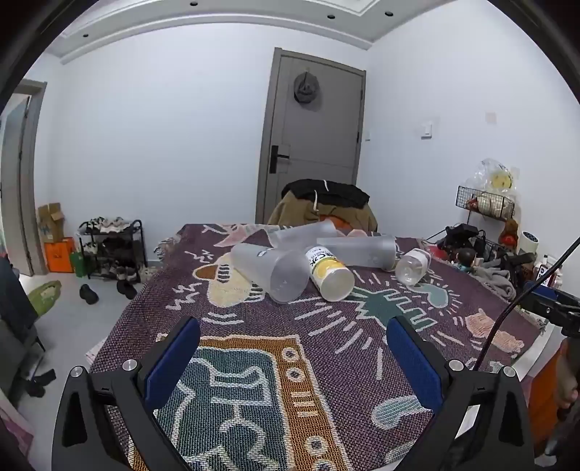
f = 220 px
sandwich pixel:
not in this picture
sensor-to-yellow-and-white printed cup at (330, 273) distance:
344mm
further back: the spot at pixel (243, 78) or the spot at pixel (278, 327):
the spot at pixel (243, 78)
shoe rack pixel:
(112, 249)
